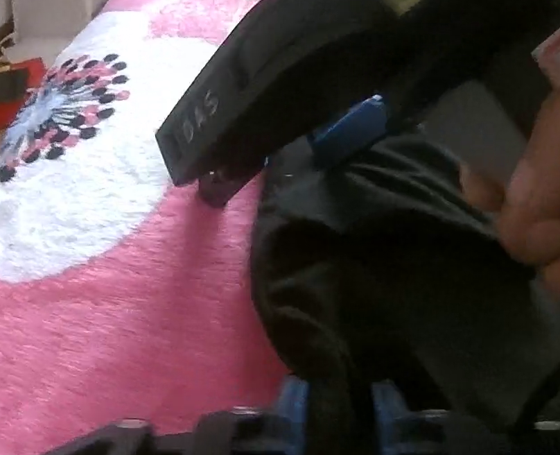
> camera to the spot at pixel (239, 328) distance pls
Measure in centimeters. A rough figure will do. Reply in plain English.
The camera sees the spot at pixel (239, 328) at a depth of 18 centimeters.
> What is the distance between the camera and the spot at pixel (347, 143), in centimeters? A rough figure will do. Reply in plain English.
The estimated depth of the spot at pixel (347, 143) from the camera is 22 centimeters.
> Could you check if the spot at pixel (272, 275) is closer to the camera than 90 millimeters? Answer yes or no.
no
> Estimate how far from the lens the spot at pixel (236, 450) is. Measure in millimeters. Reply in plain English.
The estimated depth of the spot at pixel (236, 450) from the camera is 90 millimeters.
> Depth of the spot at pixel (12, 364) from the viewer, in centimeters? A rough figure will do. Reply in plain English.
Seen from the camera, the spot at pixel (12, 364) lies at a depth of 16 centimeters.
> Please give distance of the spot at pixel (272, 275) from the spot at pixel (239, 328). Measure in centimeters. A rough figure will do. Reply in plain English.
distance from the spot at pixel (272, 275) to the spot at pixel (239, 328) is roughly 2 centimeters
